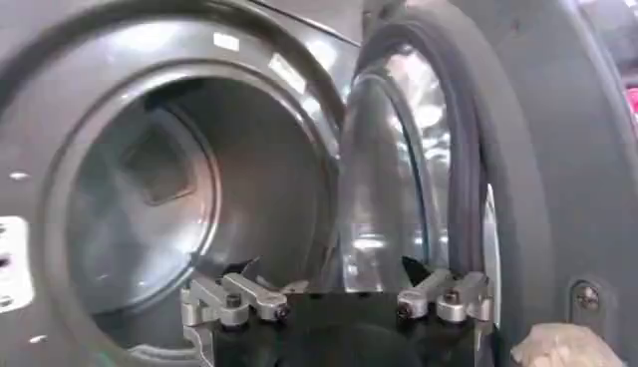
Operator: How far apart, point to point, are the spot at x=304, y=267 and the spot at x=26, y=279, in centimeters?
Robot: It's about 40.1 centimeters.
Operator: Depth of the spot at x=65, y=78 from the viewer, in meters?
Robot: Depth: 0.311 meters.
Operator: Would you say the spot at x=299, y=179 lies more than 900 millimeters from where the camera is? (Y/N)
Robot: N.
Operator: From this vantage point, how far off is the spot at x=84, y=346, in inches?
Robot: The depth is 12.8 inches.
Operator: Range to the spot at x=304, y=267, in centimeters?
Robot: Looks like 61.5 centimeters.
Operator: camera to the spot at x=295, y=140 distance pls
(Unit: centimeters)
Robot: About 54.4 centimeters from the camera.
